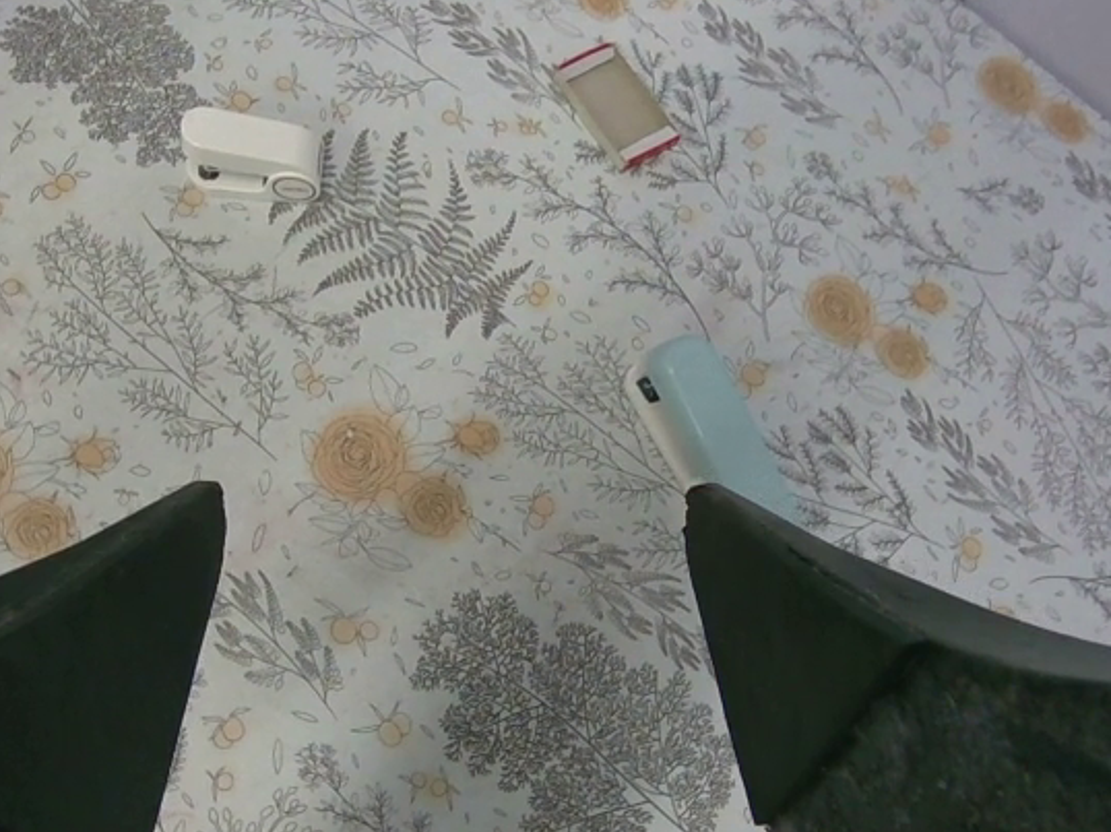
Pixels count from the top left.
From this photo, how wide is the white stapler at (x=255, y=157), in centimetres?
4.0
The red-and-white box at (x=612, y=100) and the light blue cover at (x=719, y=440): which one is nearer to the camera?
light blue cover
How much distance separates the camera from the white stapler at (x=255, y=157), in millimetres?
370
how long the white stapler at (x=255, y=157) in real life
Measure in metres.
0.061
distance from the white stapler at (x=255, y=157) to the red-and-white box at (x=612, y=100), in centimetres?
19.9
